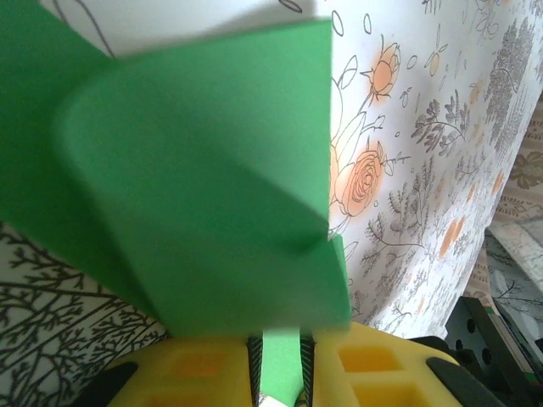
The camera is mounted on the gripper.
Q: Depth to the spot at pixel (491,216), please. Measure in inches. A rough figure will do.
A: 21
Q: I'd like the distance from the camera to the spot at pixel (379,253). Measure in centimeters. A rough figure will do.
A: 17
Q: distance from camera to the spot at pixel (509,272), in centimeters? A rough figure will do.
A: 11
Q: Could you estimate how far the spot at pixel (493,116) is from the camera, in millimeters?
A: 282
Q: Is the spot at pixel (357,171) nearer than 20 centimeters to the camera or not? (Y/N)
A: Y
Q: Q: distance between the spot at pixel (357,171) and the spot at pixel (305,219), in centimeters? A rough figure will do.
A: 4
